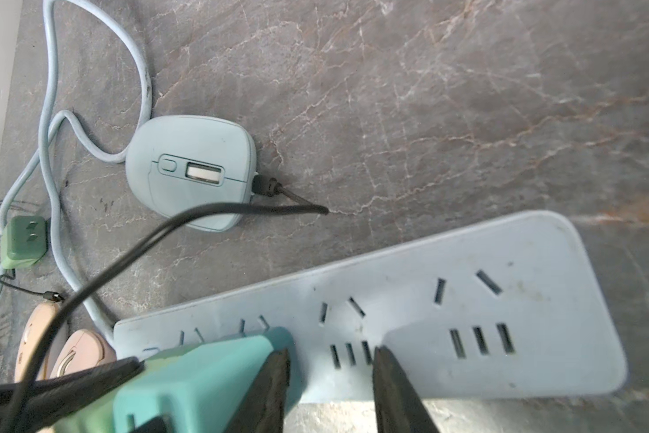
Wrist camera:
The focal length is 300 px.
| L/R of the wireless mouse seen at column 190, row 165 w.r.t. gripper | left |
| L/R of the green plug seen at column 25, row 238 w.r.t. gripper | left |
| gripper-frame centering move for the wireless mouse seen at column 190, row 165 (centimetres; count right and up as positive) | [-7, 3] |
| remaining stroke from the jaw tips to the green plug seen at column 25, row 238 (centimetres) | 19 |
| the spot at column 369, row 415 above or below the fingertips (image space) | below |
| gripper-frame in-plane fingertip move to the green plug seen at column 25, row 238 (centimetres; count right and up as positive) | [-31, -9] |
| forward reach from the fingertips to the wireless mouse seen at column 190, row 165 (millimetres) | 82 |
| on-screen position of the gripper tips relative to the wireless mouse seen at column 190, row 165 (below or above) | below |
